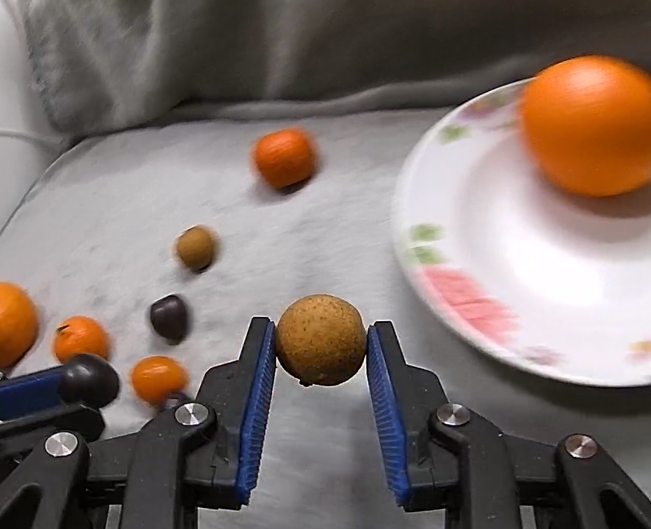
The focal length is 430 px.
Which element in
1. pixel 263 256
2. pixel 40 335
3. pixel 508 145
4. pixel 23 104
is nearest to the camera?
pixel 508 145

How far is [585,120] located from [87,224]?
367 mm

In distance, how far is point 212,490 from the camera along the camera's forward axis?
0.068 meters

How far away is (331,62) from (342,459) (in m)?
0.252

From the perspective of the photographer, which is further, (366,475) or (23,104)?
(23,104)

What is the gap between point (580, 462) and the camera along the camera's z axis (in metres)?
0.063

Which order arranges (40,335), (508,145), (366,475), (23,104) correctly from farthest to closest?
(23,104) > (40,335) > (508,145) > (366,475)

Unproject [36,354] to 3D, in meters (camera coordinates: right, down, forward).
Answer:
(-0.205, 0.070, 0.254)

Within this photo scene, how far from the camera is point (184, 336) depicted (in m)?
0.223

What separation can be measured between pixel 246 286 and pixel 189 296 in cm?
3.7

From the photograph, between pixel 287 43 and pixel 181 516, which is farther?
pixel 287 43

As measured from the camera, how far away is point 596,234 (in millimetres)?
169

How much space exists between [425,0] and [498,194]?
0.406 feet

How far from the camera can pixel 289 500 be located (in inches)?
5.90

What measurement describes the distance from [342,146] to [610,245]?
17.6 centimetres

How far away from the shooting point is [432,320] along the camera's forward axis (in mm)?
180

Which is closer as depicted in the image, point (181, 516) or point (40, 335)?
point (181, 516)

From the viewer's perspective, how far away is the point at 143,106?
1.224ft

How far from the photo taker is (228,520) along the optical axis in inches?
5.89

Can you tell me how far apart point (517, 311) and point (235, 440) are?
11.8 cm

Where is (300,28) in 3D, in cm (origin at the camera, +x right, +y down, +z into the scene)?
(-1.7, -16.1, 26.4)

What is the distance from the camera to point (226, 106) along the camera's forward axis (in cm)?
35.6

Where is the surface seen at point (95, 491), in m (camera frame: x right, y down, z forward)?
(-0.043, 0.044, 0.065)
